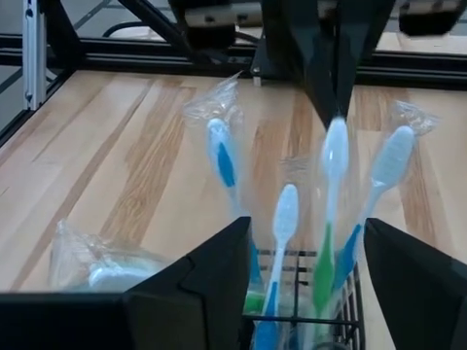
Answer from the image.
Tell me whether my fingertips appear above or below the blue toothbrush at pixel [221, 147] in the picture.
below
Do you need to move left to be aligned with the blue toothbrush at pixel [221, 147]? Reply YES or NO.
YES
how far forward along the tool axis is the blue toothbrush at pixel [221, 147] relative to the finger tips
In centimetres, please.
3.0
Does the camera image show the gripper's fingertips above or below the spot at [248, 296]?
above
